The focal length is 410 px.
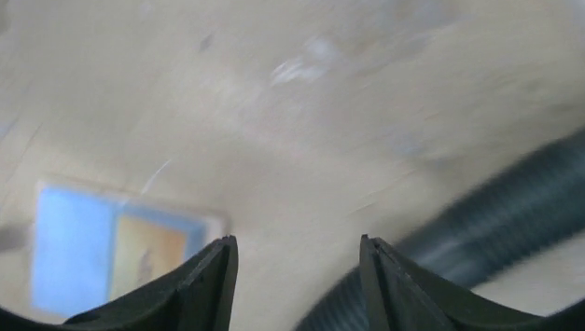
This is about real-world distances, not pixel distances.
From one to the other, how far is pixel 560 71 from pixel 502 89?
3.0 centimetres

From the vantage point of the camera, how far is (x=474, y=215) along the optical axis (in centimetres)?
19.5

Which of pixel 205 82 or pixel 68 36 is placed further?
pixel 68 36

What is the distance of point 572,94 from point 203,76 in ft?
0.712

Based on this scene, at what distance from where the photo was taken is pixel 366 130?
24.2 cm

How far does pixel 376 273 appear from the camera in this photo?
4.72 inches

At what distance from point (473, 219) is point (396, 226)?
0.054 metres

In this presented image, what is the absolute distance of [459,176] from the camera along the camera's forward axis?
8.97 inches

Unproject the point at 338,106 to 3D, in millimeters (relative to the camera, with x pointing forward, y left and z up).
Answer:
(245, -28, 36)

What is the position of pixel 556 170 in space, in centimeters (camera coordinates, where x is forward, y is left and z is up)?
(18.2, -12.2, -0.2)

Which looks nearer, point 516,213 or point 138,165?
point 516,213

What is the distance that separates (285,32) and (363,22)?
48mm

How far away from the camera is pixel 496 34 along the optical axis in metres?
0.216

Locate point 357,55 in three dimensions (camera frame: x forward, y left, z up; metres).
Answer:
(0.240, -0.039, 0.066)

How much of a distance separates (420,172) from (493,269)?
6.8cm

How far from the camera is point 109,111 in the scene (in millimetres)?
293

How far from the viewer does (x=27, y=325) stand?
0.043 meters

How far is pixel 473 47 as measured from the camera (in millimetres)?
220

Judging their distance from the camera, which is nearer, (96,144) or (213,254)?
(213,254)

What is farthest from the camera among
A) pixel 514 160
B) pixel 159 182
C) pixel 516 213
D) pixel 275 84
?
pixel 159 182

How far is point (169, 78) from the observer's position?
0.277 meters

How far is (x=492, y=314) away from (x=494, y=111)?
175 mm

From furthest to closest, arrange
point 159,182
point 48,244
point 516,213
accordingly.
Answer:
1. point 48,244
2. point 159,182
3. point 516,213
